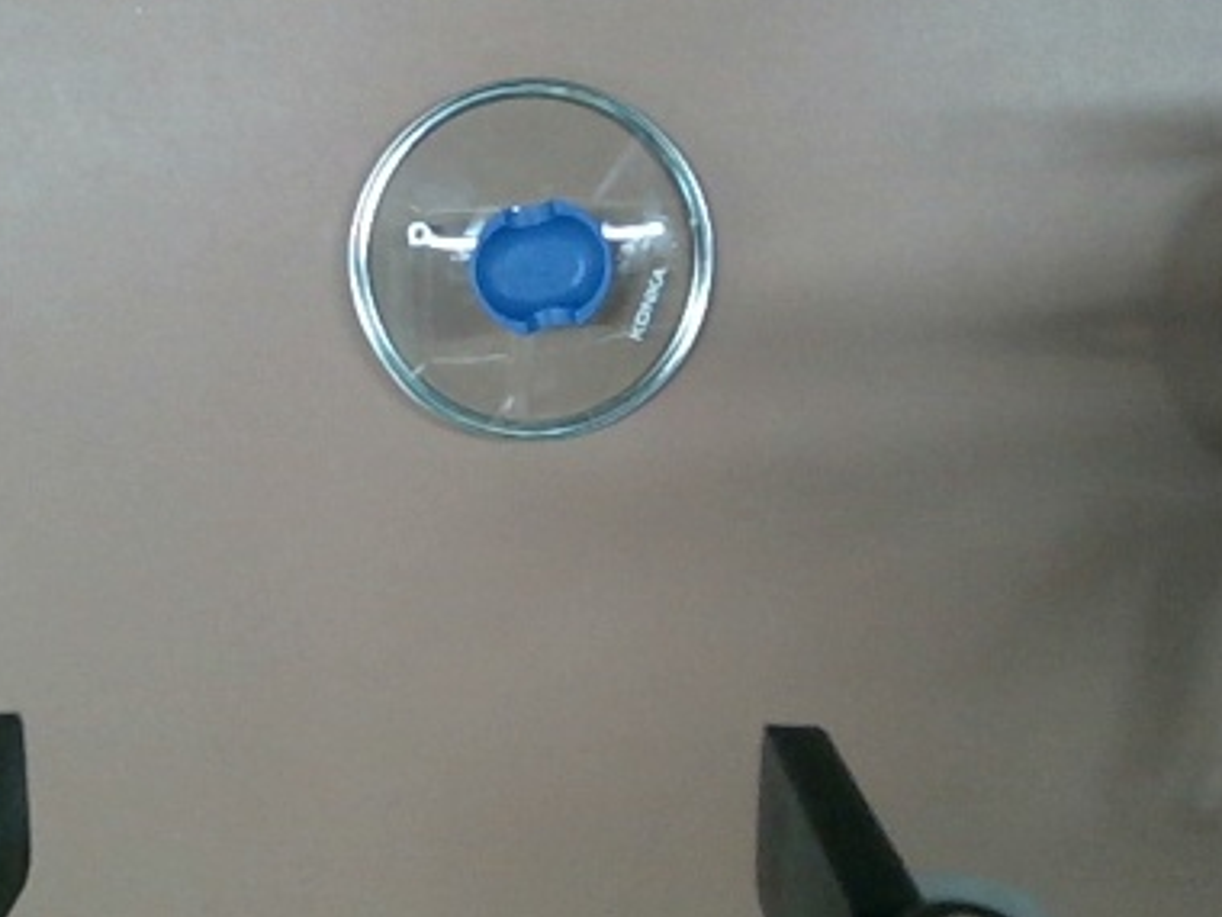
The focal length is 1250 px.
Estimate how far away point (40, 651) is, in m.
0.615
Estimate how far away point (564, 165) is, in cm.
59.6
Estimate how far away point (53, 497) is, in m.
0.608
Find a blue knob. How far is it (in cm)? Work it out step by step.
Pixel: (545, 262)
Endpoints: (474, 280), (609, 253)
Span in pixels = √((609 − 474)² + (280 − 253)²) = 138 px
Real span ≈ 6.0 cm
Distance = focal length × real span ÷ span in pixels = 1250 × 6.0 ÷ 138 = 54.3 cm
